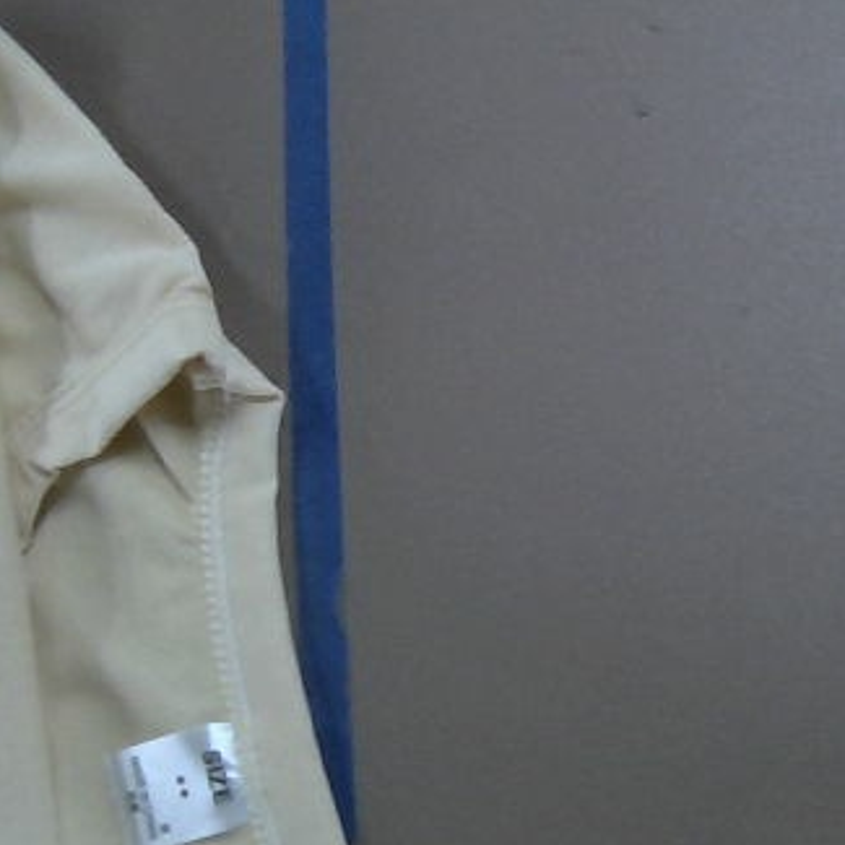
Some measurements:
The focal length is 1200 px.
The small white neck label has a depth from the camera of 23 cm.
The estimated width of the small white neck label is 2 cm.
